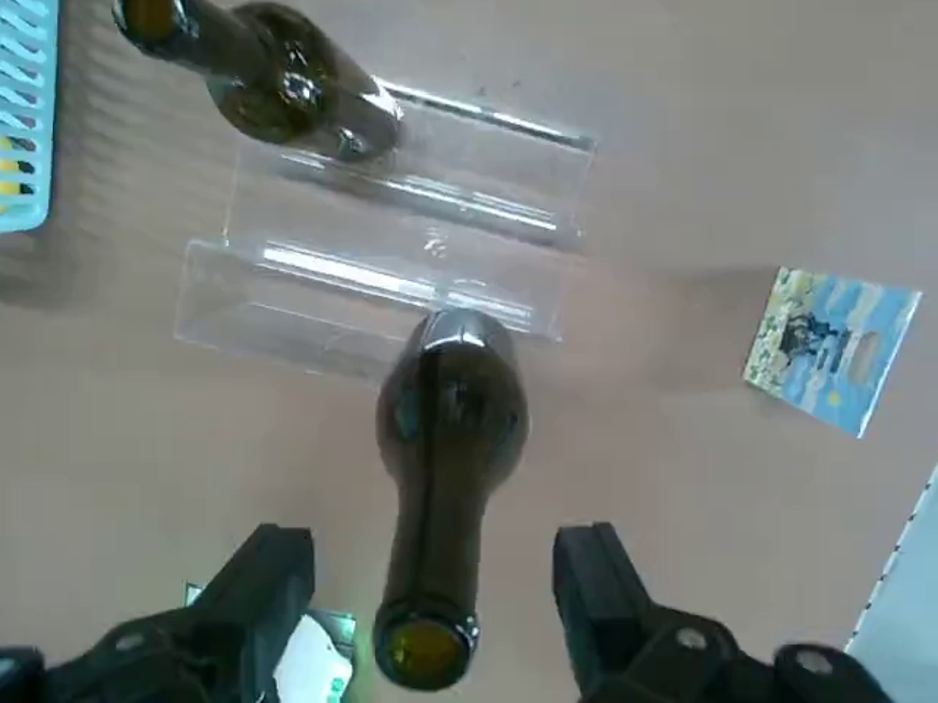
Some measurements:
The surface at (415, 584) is 0.426 m above the work surface.
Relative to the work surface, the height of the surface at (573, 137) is 0.000 m.
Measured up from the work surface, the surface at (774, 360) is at 0.039 m.
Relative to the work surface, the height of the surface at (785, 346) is 0.047 m.
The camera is 0.568 m above the work surface.
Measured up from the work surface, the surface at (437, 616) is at 0.439 m.
